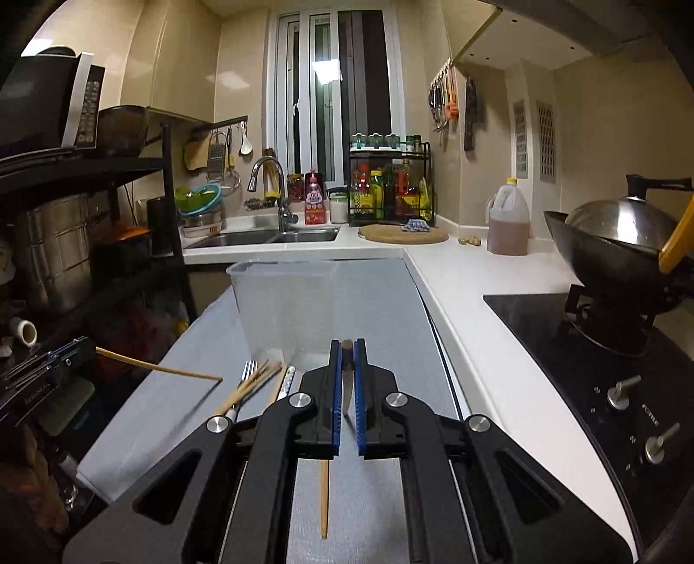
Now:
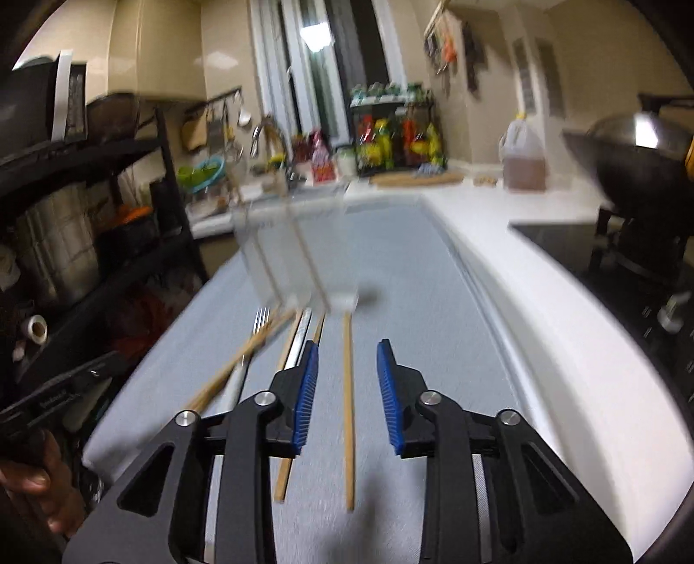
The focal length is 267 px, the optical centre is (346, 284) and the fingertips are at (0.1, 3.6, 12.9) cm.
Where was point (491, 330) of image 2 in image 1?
[452, 391]
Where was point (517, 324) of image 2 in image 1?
[472, 396]
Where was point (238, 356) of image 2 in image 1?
[228, 405]
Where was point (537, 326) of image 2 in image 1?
[487, 402]
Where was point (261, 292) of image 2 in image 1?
[249, 331]
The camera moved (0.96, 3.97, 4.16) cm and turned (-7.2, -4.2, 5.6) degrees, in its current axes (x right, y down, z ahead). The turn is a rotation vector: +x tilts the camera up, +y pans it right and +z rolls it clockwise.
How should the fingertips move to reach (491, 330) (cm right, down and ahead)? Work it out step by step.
In image 1: (452, 391)
Lens distortion: too large to triangulate
Depth by eye ≈ 26.2 cm
Right of the camera ≈ 16.0 cm
Down from the camera ≈ 5.1 cm
Offset = (right, down, depth) − fingertips = (16.0, 5.1, 26.2) − (0.1, 3.6, 12.9) = (15.9, 1.5, 13.3) cm
Between the fingers? no
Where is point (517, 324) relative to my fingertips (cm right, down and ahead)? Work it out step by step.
In image 1: (472, 396)
Lens distortion: too large to triangulate
Depth by eye ≈ 21.5 cm
Right of the camera ≈ 16.3 cm
Down from the camera ≈ 3.9 cm
Offset = (right, down, depth) − fingertips = (16.3, 3.9, 21.5) − (0.1, 3.6, 12.9) = (16.2, 0.3, 8.6) cm
Between the fingers? no
